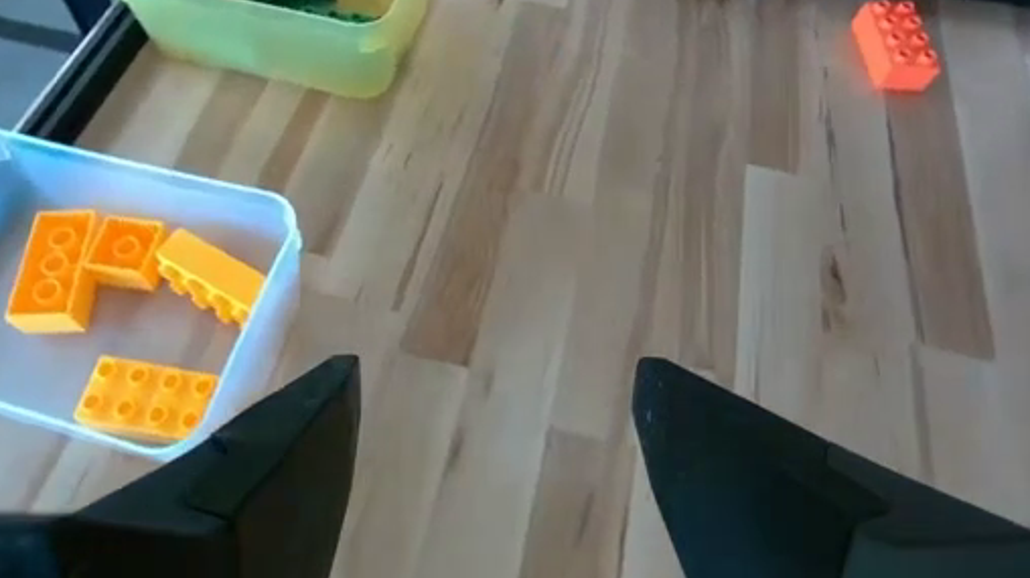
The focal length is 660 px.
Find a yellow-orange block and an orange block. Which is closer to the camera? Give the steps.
Yellow-orange block: at (205, 272), depth ≈ 32.5 cm
Orange block: at (903, 65), depth ≈ 41.5 cm
Compare the depths: 32.5 < 41.5
Closer to the camera: yellow-orange block
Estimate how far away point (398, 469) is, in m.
0.308
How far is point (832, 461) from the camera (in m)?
0.070
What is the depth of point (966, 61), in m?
0.442
